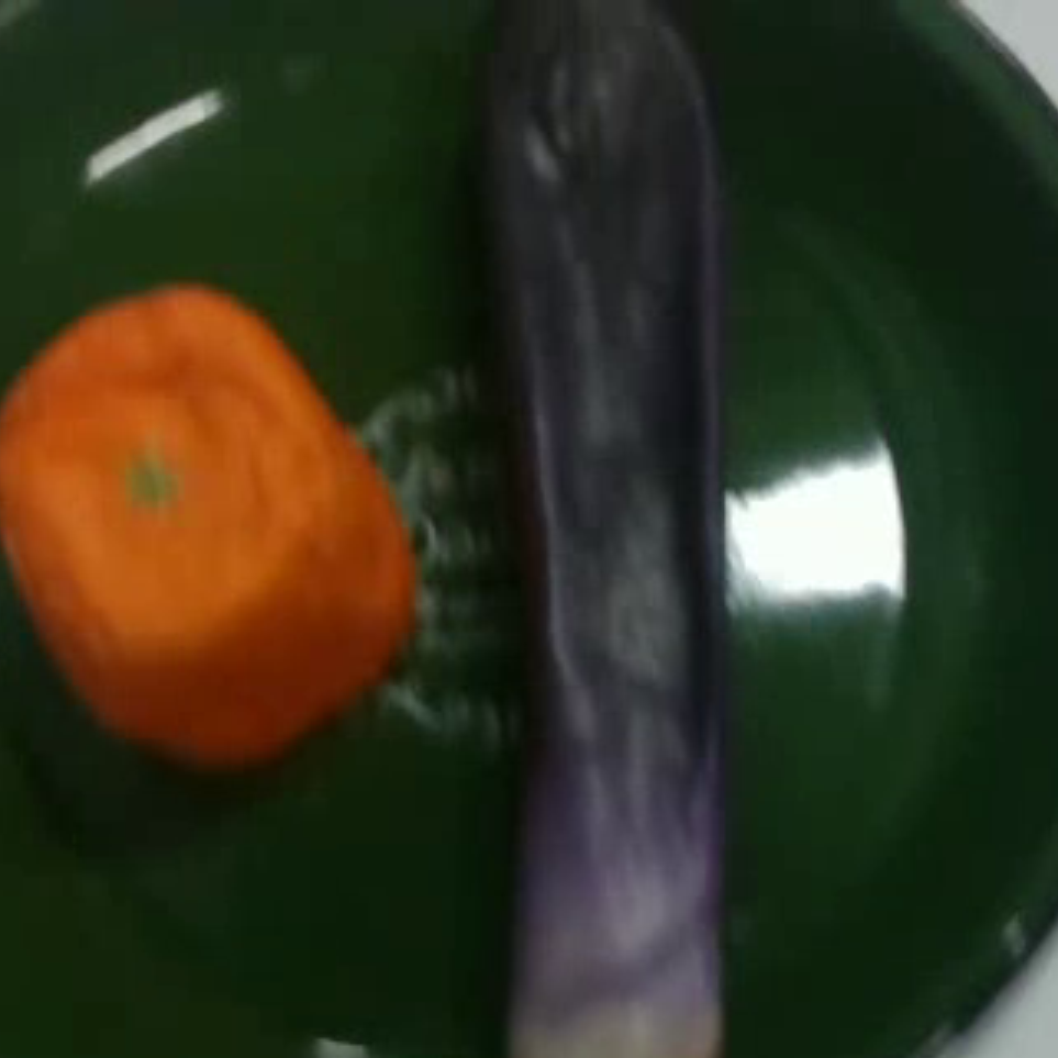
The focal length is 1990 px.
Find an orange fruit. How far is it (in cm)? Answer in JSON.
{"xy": [192, 532], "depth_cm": 27.8}
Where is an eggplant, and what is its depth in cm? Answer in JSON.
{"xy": [611, 594], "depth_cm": 28.7}
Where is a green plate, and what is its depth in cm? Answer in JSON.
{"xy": [944, 331], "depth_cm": 32.7}
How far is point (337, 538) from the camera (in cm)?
28.7
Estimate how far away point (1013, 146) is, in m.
0.31
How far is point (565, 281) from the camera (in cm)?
30.1
